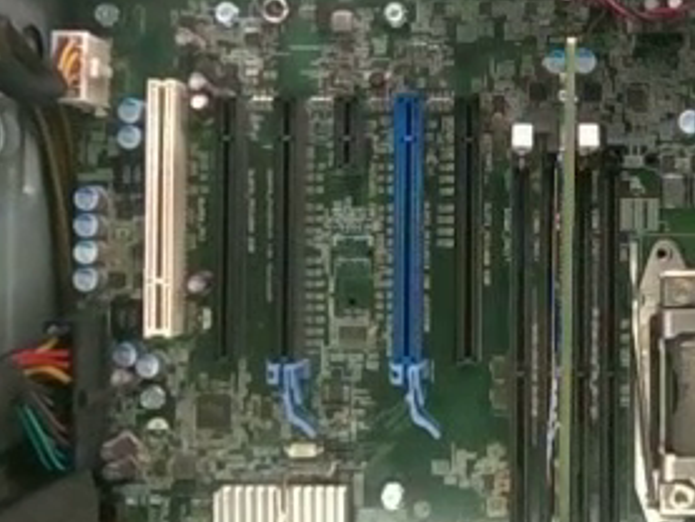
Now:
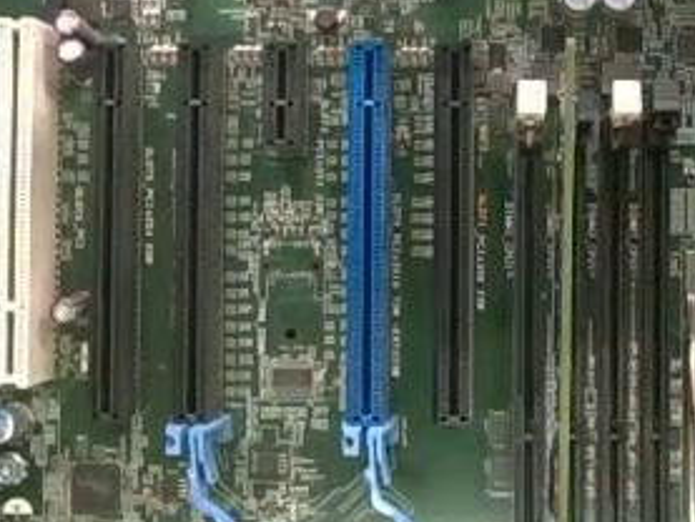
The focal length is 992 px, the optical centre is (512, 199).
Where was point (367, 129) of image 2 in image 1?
[407, 157]
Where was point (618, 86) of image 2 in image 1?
[582, 127]
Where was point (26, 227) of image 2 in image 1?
[170, 225]
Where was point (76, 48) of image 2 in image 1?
[203, 100]
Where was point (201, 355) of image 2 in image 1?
[291, 315]
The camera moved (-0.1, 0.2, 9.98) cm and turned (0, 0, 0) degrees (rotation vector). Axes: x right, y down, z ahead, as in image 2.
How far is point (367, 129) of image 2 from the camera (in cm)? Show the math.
Same point in image 1: (407, 157)
Lens distortion: small
Without the rotation = (407, 157) rotated by (0, 0, 0) degrees = (407, 157)
Parallax in x = 407 − 367 = 40 px
Pixels from centre = 407 − 512 = -105 px
Depth = (focal length × move right − pixels from centre × move ahead) / parallax = (992 × (-0.1) − (-105) × 9.98) / 40 = (-99.2 − (-1047.9)) / 40 = 948.7 / 40 = 23.7 cm
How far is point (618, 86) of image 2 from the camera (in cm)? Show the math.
Same point in image 1: (582, 127)
Lens distortion: small
Without the rotation = (582, 127) rotated by (0, 0, 0) degrees = (582, 127)
Parallax in y = 127 − 86 = 41 px
Pixels from centre = 127 − 199 = -72 px
Depth = (focal length × move down − pixels from centre × move ahead) / parallax = (992 × 0.2 − (-72) × 9.98) / 41 = (198.4 − (-718.56)) / 41 = 916.96 / 41 = 22.4 cm
